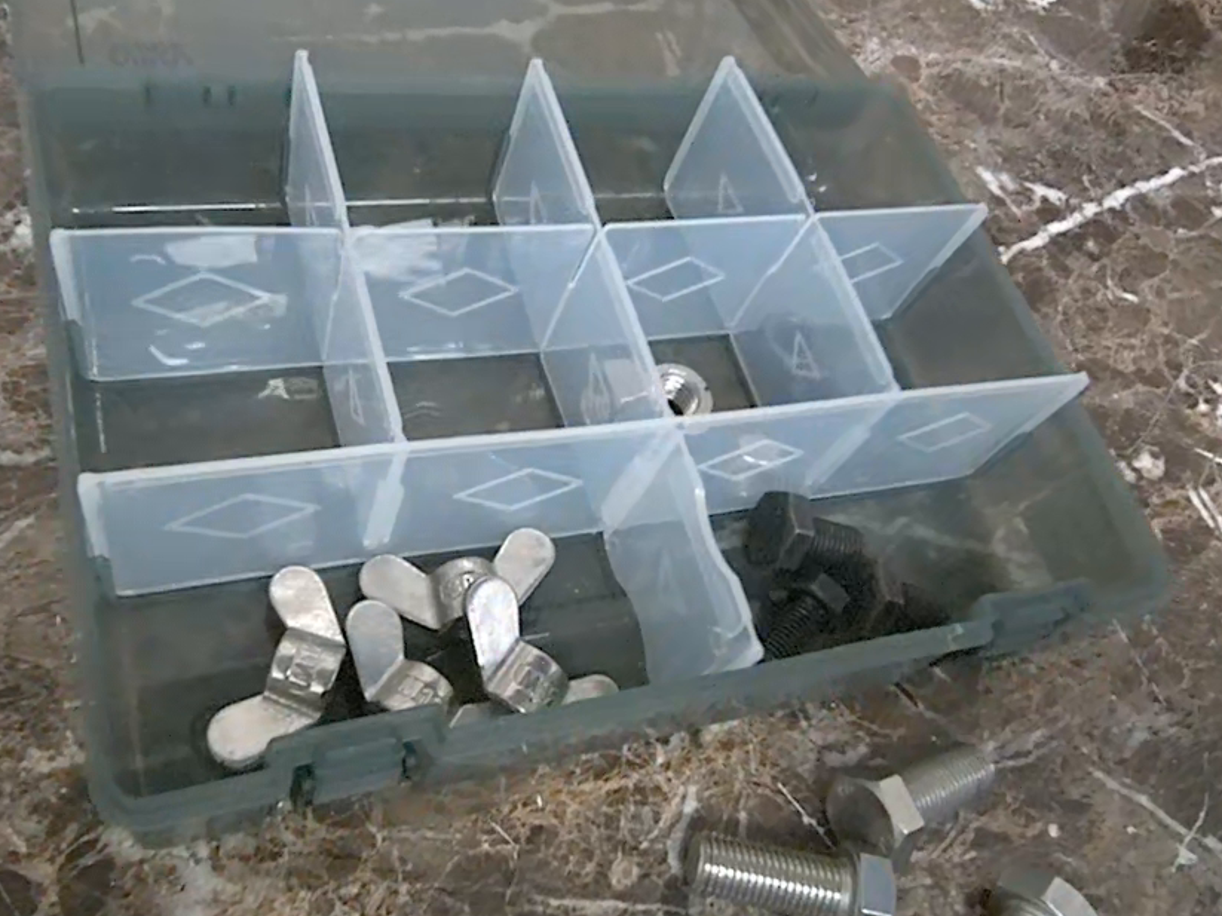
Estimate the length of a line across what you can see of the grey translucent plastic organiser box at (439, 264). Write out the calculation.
True size ≈ 28.7 cm
Edges: (50, 305), (980, 208)
Apparent size = √((980 − 50)² + (305 − 208)²) = 935 px
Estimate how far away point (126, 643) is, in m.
0.254
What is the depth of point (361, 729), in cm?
21.3
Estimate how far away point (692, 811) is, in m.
0.277
